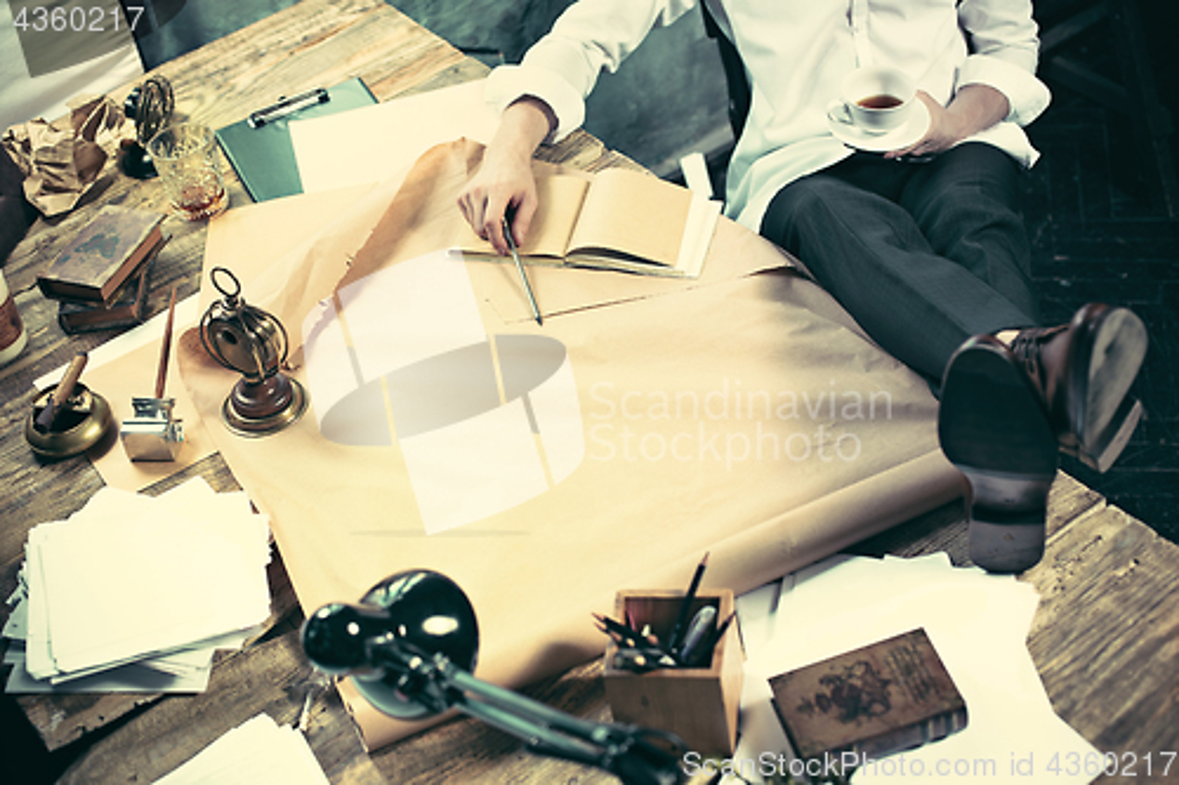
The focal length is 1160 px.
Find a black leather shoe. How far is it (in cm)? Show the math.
Position in the image: (998, 453)
Endpoints: (982, 335), (1017, 571)
Size in pixels = sqrt((1017 - 982)^2 + (571 - 335)^2) = 239 px
True size ≈ 25.3 cm
Distance from the camera = focal length * true size / size in pixels = 1160 * 25.3 / 239 = 122.8 cm
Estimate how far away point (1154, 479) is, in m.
2.278
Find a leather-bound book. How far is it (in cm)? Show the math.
Position in the image: (868, 701)
Endpoints: (779, 715), (956, 687)
Size in pixels = sqrt((956 - 779)^2 + (715 - 687)^2) = 179 px
True size ≈ 17.3 cm
Distance from the camera = focal length * true size / size in pixels = 1160 * 17.3 / 179 = 112.1 cm
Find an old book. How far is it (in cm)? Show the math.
Position in the image: (614, 225)
Endpoints: (460, 229), (715, 225)
Size in pixels = sqrt((715 - 460)^2 + (229 - 225)^2) = 255 px
True size ≈ 35.3 cm
Distance from the camera = focal length * true size / size in pixels = 1160 * 35.3 / 255 = 160.6 cm
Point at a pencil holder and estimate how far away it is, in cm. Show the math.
Position in the image: (680, 687)
Endpoints: (642, 592), (713, 753)
Size in pixels = sqrt((713 - 642)^2 + (753 - 592)^2) = 176 px
True size ≈ 16.8 cm
Distance from the camera = focal length * true size / size in pixels = 1160 * 16.8 / 176 = 110.7 cm
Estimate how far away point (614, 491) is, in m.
1.342
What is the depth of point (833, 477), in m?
1.334
